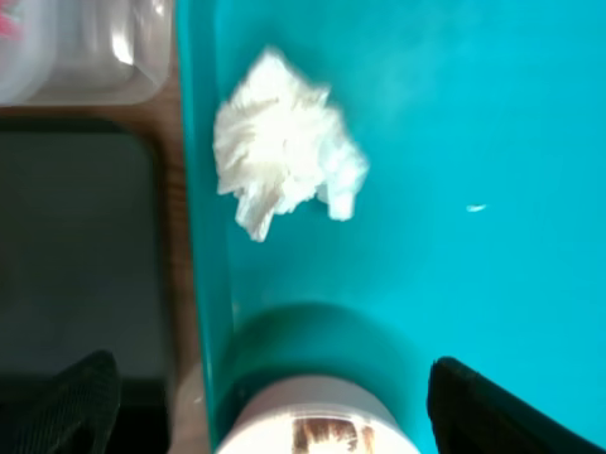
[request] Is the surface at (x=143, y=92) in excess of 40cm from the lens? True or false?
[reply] false
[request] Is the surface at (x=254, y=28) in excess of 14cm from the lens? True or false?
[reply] true
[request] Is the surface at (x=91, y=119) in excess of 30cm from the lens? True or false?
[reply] false
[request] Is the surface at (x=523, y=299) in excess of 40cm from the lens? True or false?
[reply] false
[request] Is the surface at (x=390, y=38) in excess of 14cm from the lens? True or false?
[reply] true
